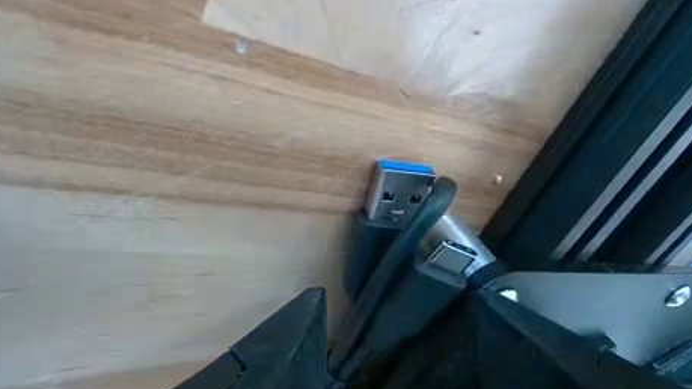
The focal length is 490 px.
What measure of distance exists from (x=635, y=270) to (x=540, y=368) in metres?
0.09

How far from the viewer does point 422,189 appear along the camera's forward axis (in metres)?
0.10

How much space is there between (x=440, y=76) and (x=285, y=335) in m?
0.05

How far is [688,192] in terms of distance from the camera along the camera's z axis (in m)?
0.14

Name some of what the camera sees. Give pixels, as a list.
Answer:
- black USB cable (388, 252)

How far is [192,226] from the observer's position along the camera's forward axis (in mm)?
91

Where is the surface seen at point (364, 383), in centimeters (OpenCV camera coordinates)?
(0.5, 4.7, 11.9)

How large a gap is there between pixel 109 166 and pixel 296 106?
1.23 inches

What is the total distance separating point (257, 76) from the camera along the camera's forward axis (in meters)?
0.08

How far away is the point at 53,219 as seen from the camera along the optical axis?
0.261ft

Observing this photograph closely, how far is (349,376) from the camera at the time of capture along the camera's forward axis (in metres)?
0.12

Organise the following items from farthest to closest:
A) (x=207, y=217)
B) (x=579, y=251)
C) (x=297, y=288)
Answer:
(x=579, y=251) → (x=297, y=288) → (x=207, y=217)

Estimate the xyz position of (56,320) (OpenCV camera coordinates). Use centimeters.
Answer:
(-5.4, 2.4, 9.2)

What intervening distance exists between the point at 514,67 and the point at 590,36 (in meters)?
0.02

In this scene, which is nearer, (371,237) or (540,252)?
(371,237)

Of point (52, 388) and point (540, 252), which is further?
point (540, 252)

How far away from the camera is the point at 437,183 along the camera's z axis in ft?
0.35

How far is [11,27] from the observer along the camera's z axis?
0.06 m
